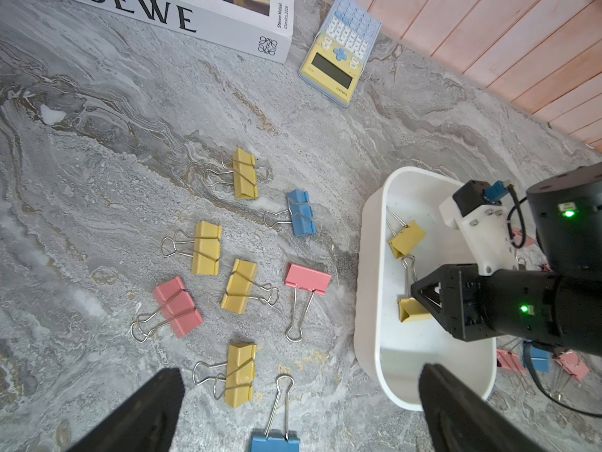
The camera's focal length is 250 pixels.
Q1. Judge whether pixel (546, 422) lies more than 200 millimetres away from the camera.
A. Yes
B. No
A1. A

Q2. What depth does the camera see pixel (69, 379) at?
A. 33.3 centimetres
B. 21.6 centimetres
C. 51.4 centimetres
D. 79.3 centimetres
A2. B

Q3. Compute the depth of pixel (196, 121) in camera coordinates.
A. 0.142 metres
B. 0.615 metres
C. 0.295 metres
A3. C

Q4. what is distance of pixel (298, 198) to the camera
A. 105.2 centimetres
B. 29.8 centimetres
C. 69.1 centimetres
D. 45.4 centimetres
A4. B

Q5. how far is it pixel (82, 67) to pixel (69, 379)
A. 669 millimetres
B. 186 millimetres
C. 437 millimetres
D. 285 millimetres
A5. D

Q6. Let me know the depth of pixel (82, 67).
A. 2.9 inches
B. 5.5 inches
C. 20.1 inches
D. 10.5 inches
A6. D

